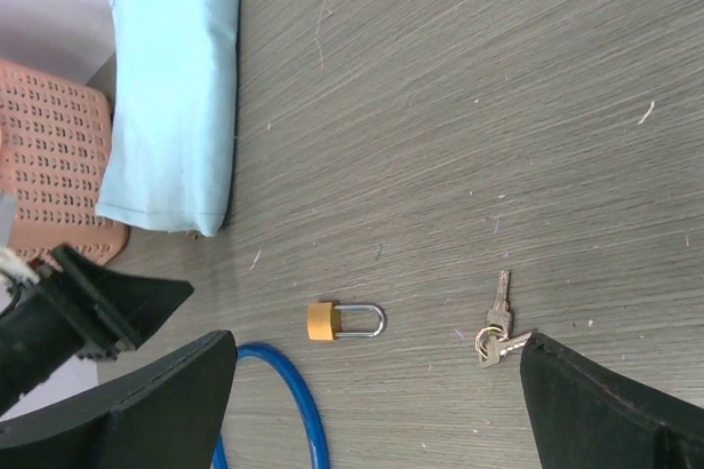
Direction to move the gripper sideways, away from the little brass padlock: right.
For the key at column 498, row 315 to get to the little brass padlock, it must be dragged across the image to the left.
